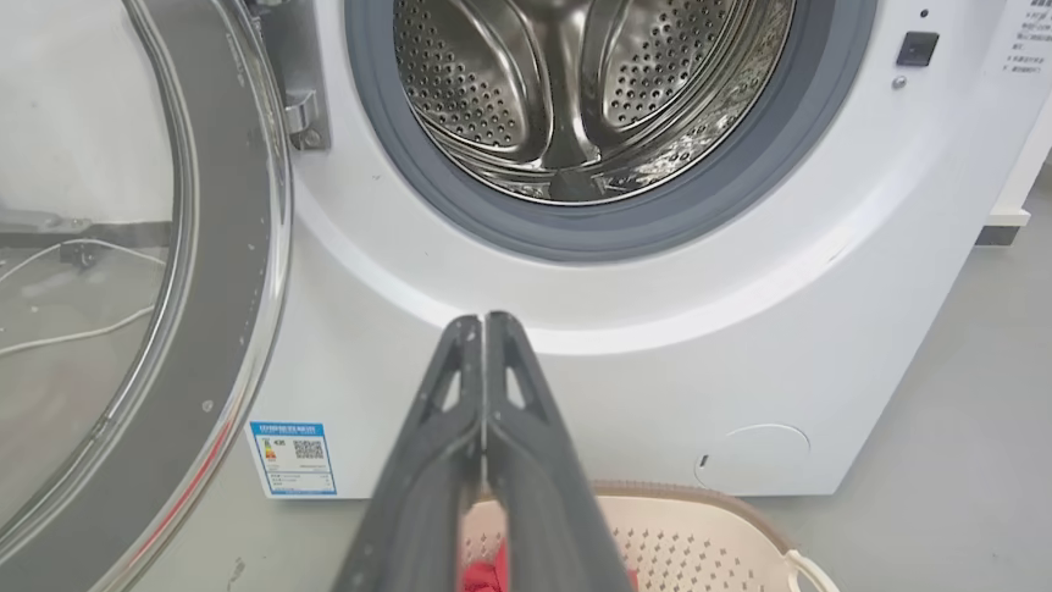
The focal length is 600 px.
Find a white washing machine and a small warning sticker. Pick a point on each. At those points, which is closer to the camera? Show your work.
White washing machine: at (627, 106), depth ≈ 80.3 cm
Small warning sticker: at (291, 442), depth ≈ 57.9 cm
Depths: 57.9 < 80.3
Closer: small warning sticker
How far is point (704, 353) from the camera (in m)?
0.518
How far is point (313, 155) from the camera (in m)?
0.433
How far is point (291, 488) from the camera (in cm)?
61.9
